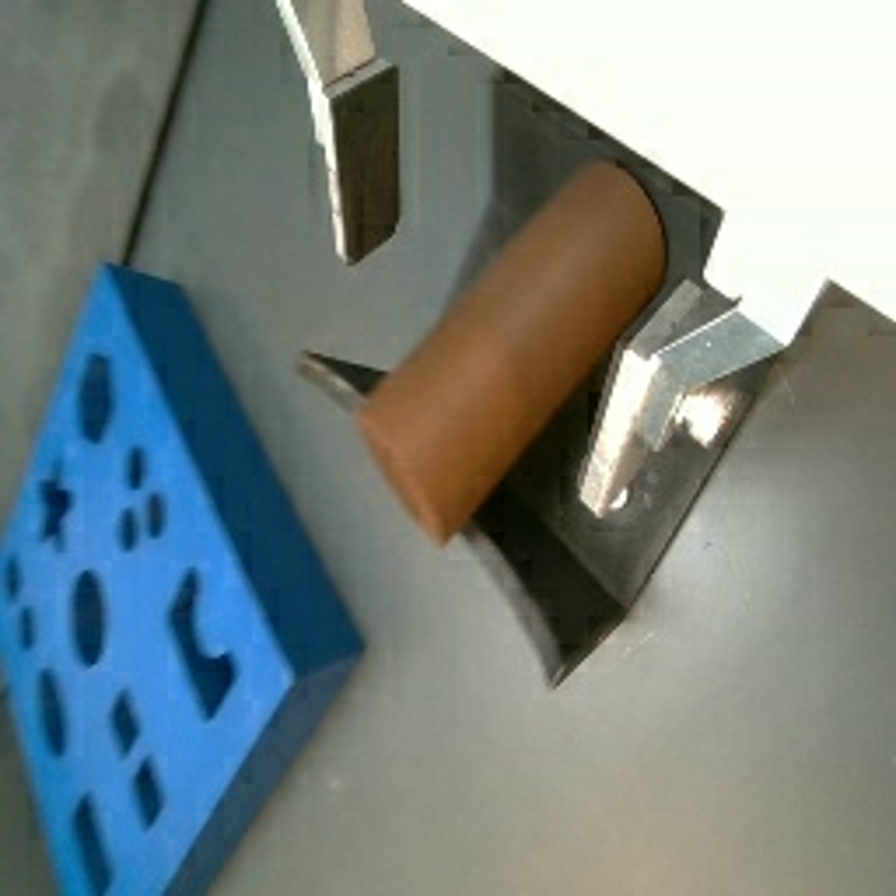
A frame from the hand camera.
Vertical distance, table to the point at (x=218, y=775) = 5.0 cm.
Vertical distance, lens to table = 21.5 cm.
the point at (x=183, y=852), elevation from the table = 5.0 cm.
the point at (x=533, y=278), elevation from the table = 6.4 cm.
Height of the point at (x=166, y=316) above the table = 2.3 cm.
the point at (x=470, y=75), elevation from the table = 0.0 cm.
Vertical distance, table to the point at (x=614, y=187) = 4.3 cm.
